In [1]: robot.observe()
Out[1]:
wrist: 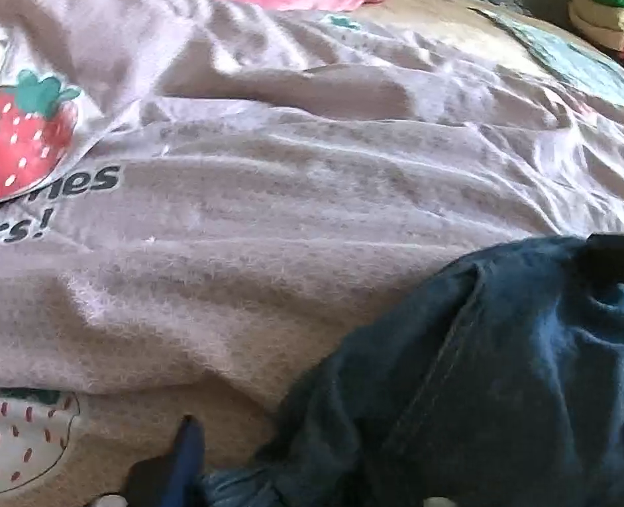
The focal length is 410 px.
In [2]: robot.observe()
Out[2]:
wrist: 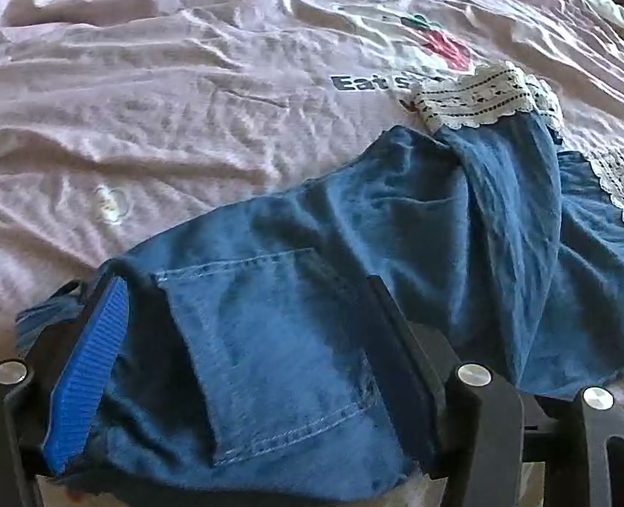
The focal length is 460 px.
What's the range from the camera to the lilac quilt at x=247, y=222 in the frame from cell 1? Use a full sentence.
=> From the lens, the lilac quilt at x=247, y=222 in the frame from cell 1 is about 17.5 cm away.
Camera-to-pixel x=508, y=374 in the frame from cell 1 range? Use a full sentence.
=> The camera sees pixel x=508, y=374 in the frame from cell 1 at a depth of 11.3 cm.
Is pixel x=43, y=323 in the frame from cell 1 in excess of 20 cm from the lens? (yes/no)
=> no
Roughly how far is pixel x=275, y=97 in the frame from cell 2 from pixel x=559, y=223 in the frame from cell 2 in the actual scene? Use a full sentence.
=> Pixel x=559, y=223 in the frame from cell 2 lies at a distance from pixel x=275, y=97 in the frame from cell 2 of about 25.4 cm.
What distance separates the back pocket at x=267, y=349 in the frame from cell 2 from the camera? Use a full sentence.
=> From where the picture was taken, the back pocket at x=267, y=349 in the frame from cell 2 is about 22.4 cm away.
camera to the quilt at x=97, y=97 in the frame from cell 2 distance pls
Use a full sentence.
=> Along the camera's viewing axis, the quilt at x=97, y=97 in the frame from cell 2 is 32.4 cm out.
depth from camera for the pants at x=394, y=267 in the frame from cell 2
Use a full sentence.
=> The camera sees the pants at x=394, y=267 in the frame from cell 2 at a depth of 27.7 cm.
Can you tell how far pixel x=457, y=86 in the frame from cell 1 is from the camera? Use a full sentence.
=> The estimated depth of pixel x=457, y=86 in the frame from cell 1 from the camera is 29.5 cm.
